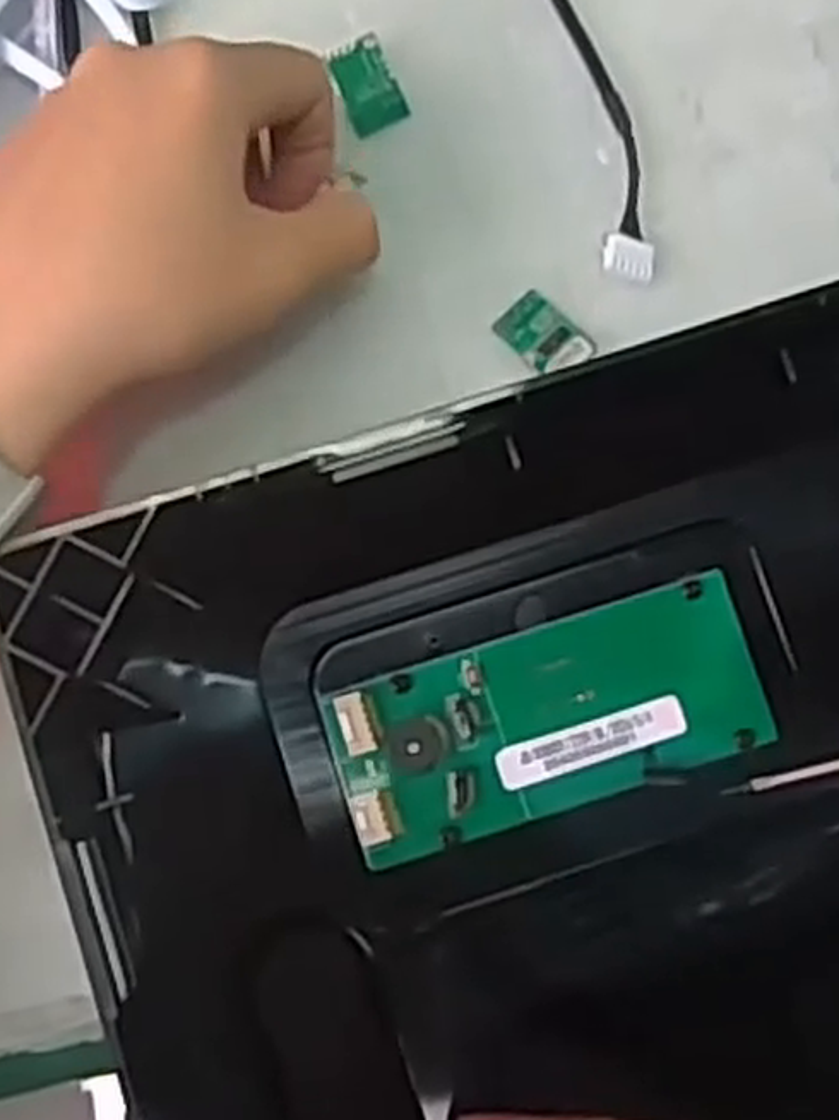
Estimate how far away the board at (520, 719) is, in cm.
33.7
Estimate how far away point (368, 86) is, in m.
0.370
